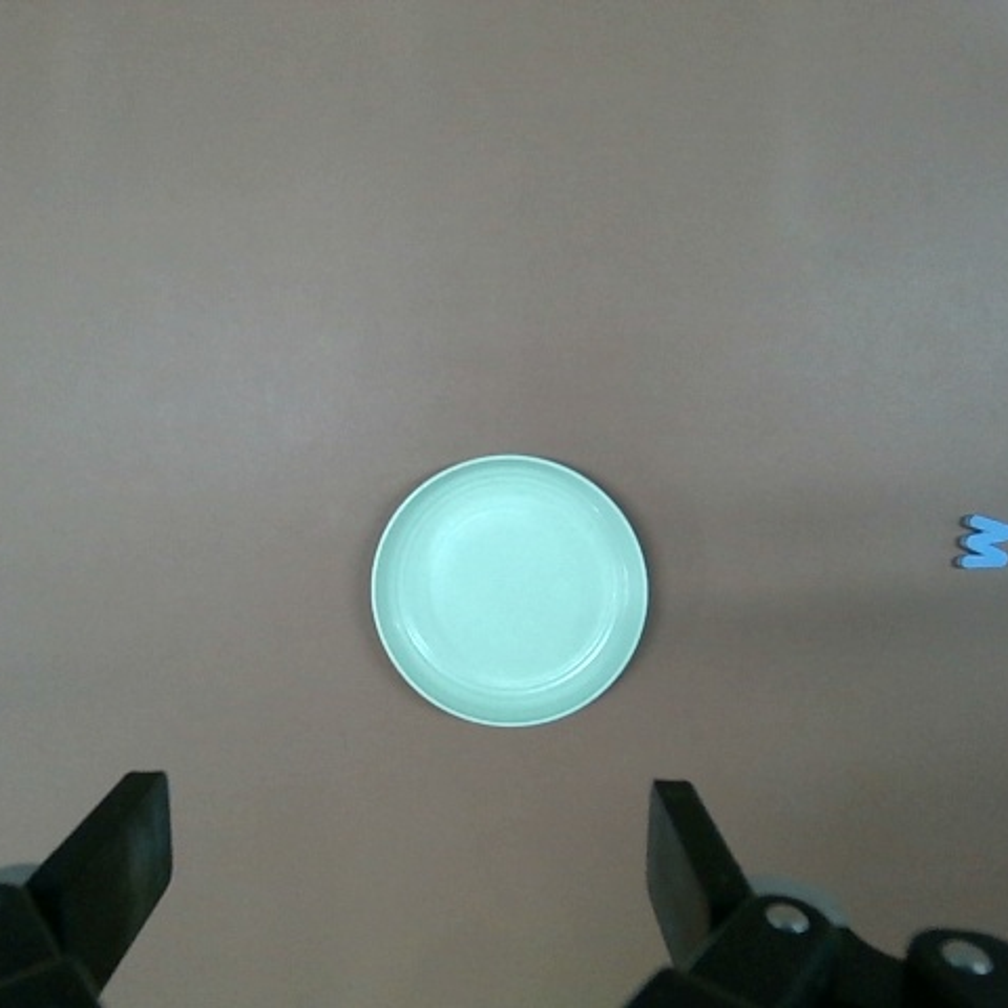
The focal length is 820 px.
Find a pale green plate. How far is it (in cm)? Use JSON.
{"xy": [509, 572], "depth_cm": 60.6}
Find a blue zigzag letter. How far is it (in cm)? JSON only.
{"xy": [981, 544], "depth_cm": 58.9}
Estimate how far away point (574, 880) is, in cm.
63.1
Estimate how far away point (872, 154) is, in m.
0.570
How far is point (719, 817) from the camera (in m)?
0.619
